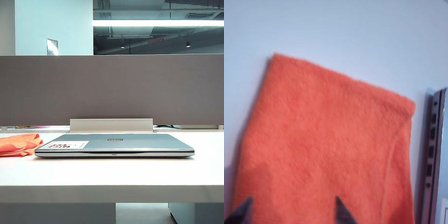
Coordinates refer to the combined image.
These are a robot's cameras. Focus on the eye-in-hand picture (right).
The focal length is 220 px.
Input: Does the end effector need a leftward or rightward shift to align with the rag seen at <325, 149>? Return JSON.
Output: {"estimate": "right"}
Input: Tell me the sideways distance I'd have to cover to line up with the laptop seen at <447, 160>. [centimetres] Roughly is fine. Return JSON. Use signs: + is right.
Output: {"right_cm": 15}
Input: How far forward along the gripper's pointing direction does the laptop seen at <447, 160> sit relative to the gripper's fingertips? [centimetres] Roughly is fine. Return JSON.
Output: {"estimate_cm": 12}
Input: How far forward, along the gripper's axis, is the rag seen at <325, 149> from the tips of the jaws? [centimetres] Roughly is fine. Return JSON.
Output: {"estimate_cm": 8}
